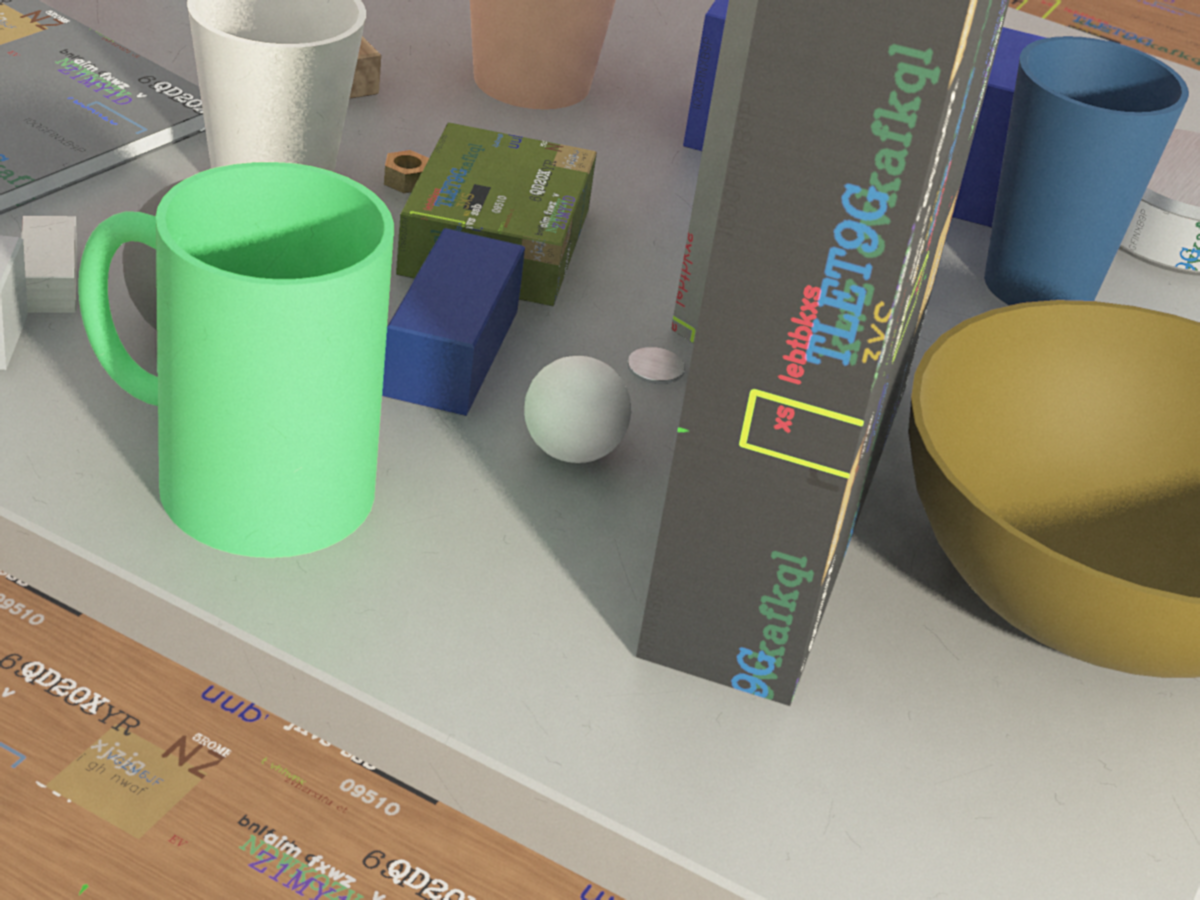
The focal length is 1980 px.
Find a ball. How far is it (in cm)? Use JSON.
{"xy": [577, 409], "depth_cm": 71.7}
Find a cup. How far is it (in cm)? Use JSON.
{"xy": [275, 80], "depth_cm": 81.1}
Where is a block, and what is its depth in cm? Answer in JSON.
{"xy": [50, 263], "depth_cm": 77.6}
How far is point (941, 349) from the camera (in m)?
0.711
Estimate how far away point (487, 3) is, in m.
0.935
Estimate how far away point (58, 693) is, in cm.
165.4
